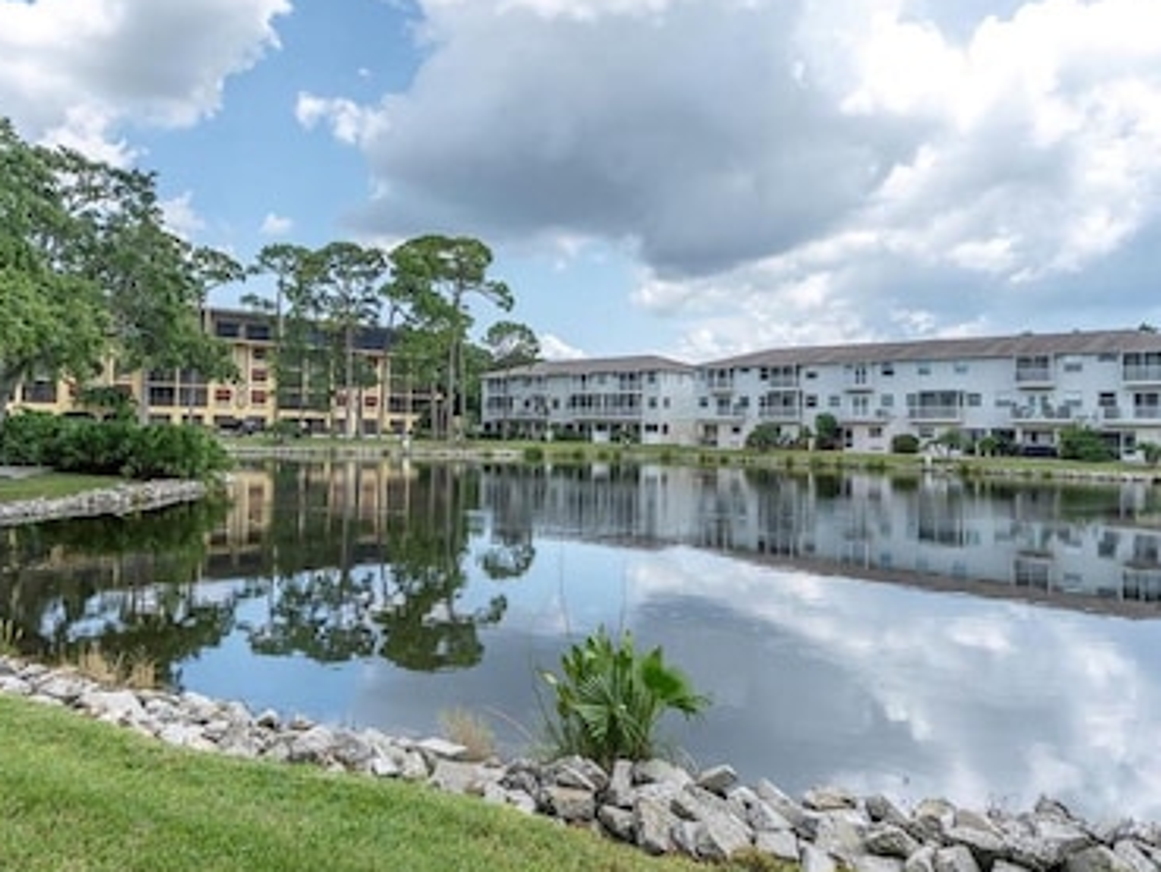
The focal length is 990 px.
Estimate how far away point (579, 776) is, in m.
5.691
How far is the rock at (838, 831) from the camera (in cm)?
525.0
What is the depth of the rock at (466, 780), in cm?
562.3
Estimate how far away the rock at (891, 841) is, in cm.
510.2
